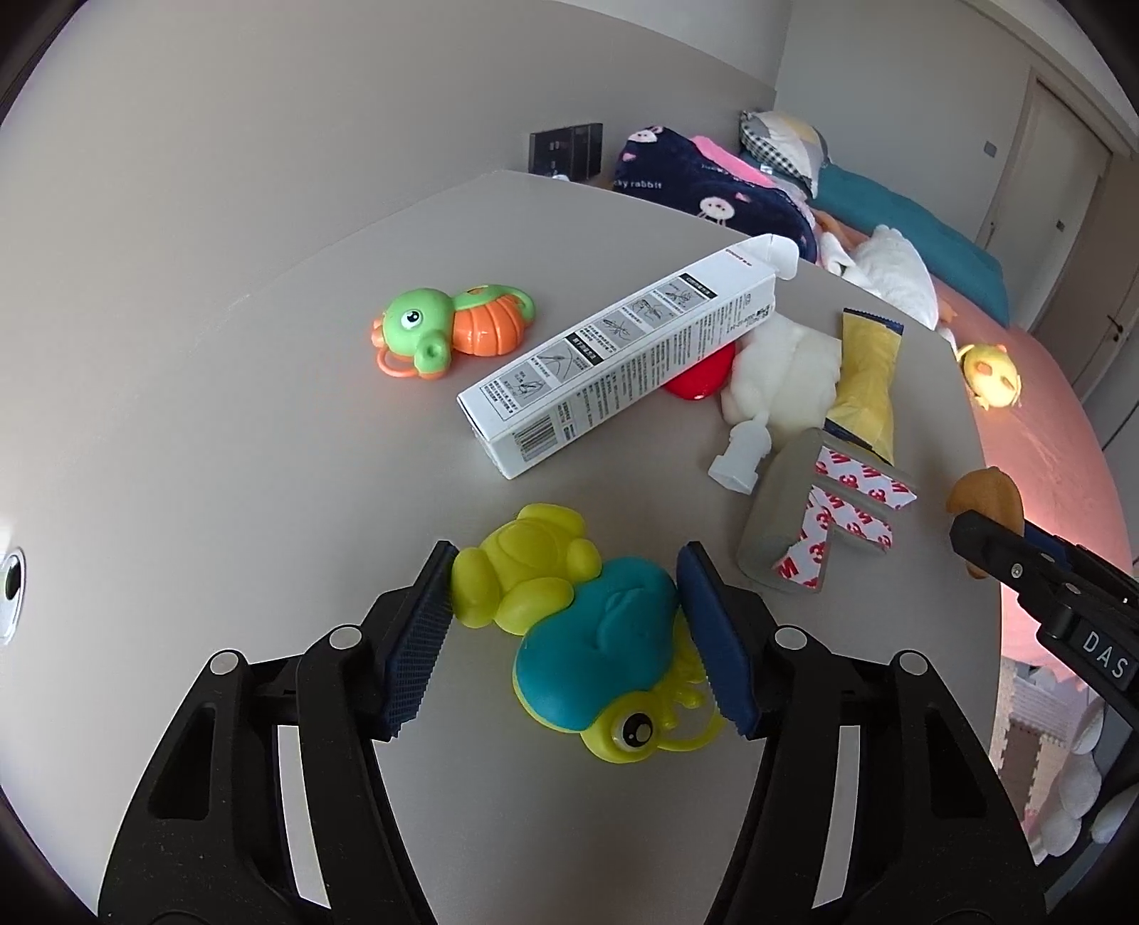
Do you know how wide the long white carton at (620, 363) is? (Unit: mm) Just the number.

37

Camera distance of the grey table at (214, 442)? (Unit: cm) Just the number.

15.7

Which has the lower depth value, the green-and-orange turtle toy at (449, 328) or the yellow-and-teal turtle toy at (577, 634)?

yellow-and-teal turtle toy

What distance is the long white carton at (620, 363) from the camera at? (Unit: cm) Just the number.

14.8

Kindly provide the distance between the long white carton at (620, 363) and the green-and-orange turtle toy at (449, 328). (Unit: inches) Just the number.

3.1

